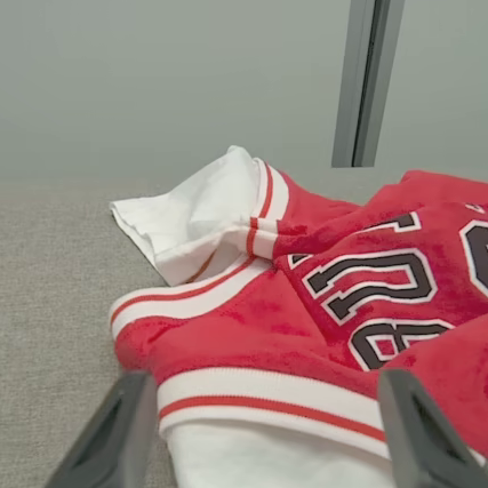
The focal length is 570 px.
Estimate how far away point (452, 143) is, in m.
0.788
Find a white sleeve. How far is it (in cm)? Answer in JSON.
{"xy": [177, 222], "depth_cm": 33.2}
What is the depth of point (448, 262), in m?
0.244
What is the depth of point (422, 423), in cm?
8.7
